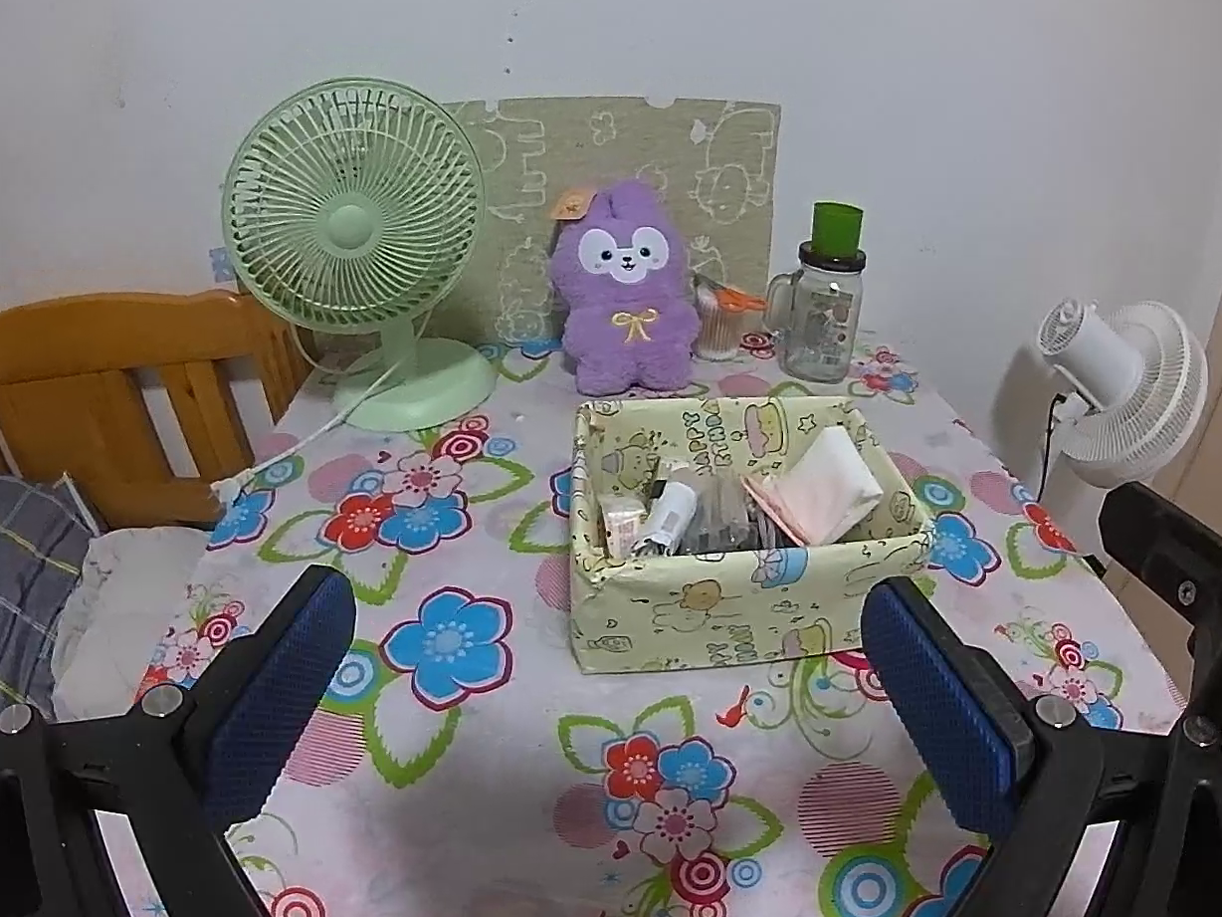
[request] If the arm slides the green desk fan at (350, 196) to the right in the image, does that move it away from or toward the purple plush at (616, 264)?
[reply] Toward
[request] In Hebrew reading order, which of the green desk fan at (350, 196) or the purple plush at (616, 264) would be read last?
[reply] The green desk fan
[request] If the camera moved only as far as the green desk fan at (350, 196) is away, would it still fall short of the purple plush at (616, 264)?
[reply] Yes
